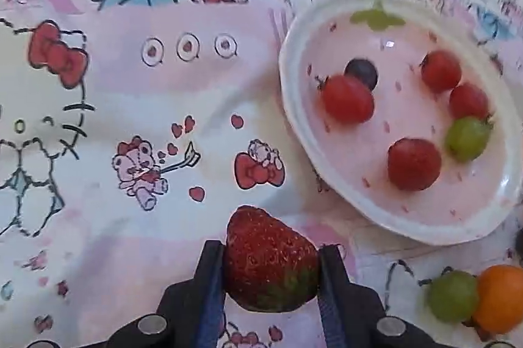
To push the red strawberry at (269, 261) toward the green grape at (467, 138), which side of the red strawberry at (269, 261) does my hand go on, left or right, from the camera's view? left
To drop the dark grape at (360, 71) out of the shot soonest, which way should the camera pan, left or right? left
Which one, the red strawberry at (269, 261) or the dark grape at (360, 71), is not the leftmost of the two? the dark grape
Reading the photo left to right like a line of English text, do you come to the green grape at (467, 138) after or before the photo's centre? after
